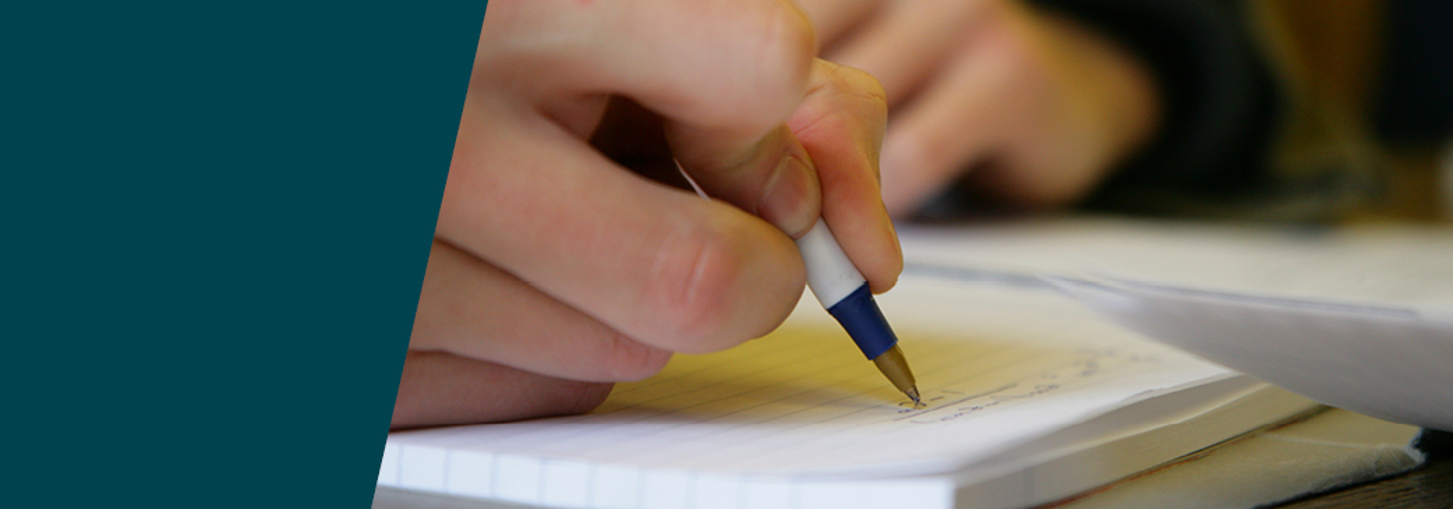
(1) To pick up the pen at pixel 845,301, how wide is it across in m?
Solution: 0.009
